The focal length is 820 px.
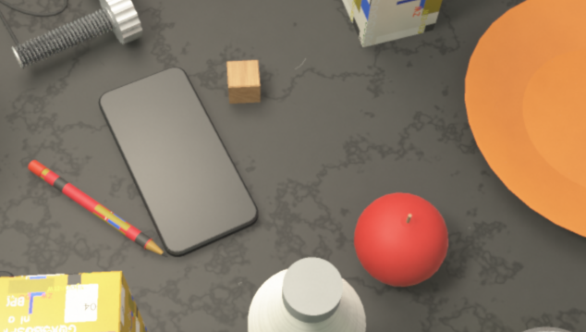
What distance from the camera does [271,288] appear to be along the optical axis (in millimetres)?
445

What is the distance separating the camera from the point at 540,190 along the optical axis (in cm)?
62.9

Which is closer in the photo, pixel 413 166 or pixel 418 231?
pixel 418 231

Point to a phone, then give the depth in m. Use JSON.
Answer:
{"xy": [177, 161], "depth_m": 0.639}

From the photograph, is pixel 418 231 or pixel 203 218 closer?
pixel 418 231

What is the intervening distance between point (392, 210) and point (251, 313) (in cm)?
15.7

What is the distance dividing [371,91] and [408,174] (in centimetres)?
8.2

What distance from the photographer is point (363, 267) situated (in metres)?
0.611

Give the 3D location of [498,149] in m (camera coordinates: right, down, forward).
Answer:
(0.162, -0.013, 0.644)

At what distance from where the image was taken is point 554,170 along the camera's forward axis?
0.650 metres

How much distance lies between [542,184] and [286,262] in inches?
8.19

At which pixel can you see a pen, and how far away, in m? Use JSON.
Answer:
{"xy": [94, 207], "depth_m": 0.617}

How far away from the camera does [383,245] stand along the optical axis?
56.0 centimetres

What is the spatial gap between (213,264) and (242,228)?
0.034 m

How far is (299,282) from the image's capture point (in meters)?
0.403

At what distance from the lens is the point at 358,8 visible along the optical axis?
69.0cm

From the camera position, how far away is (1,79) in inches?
26.73

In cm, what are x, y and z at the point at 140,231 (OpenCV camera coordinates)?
(-11.4, 4.9, 61.2)

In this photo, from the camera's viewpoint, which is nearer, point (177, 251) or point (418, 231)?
point (418, 231)
